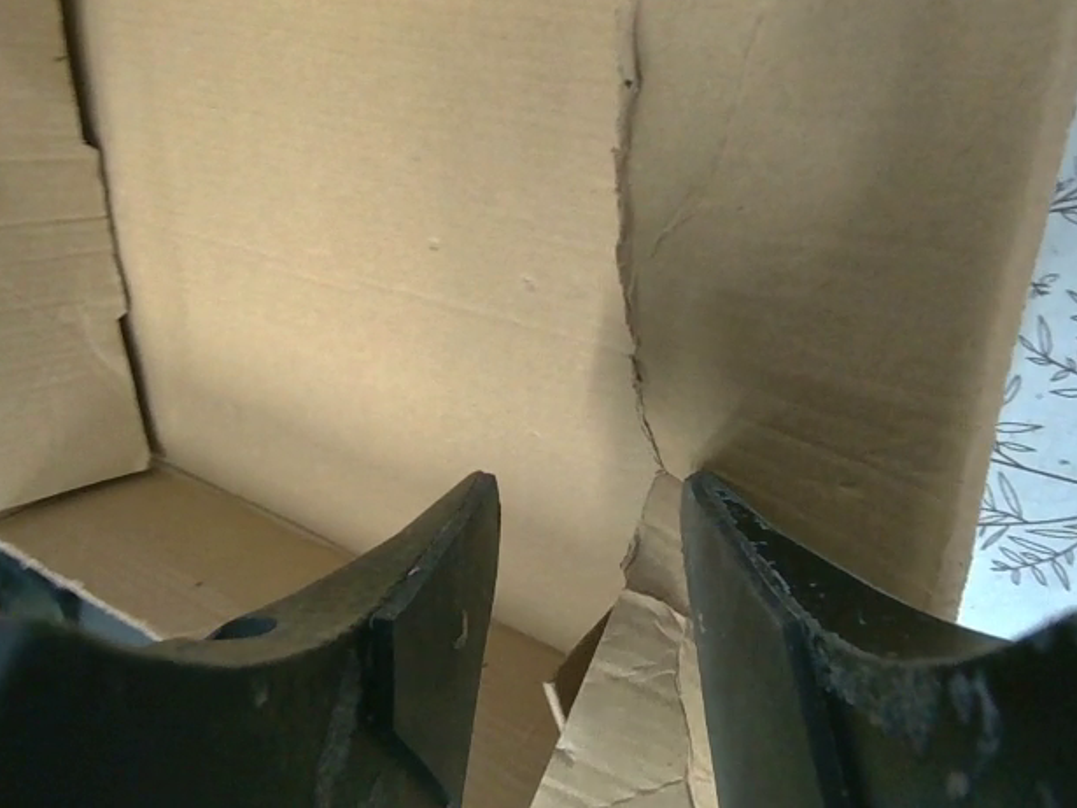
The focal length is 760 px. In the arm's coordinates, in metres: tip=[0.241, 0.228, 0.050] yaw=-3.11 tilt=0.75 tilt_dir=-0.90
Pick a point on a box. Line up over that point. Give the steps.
Box: pixel (573, 228)
Going straight down, the gripper lands at: (678, 423)
Offset right in the picture ≈ -0.028 m
Offset up in the picture ≈ 0.046 m
Picture right, in the arm's axes = (cos(yaw), sin(yaw)) = (cos(-3.11), sin(-3.11)) = (-1.000, -0.032)
Picture up, in the arm's axes = (-sin(yaw), cos(yaw)) = (0.032, -1.000)
Move = offset right × picture right + offset up × picture up = -0.028 × (-1.000, -0.032) + 0.046 × (0.032, -1.000) = (0.029, -0.045) m
New position = tip + move = (0.241, 0.228) + (0.029, -0.045) = (0.270, 0.183) m
Length of the move = √(0.029² + (-0.045)²) = 0.054 m
Lined up already (within 0.02 m)? 0.054 ≥ 0.02, so no
